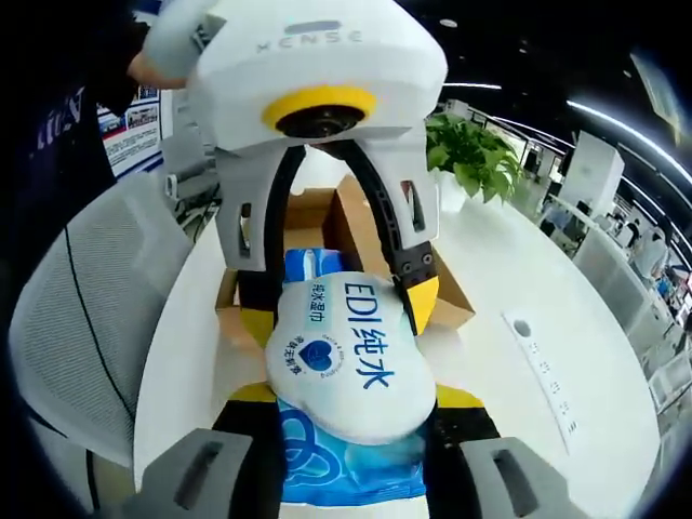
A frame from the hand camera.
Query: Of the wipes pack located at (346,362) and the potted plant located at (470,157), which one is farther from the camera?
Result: The potted plant, it's more distant.
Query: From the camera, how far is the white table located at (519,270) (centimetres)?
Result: Close to 46.3 centimetres.
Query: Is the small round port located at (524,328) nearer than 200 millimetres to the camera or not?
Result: No
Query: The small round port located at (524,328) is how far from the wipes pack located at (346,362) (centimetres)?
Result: I'd say 39.3 centimetres.
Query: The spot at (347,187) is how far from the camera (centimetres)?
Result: I'd say 42.4 centimetres.
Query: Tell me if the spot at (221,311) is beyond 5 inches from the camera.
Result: Yes
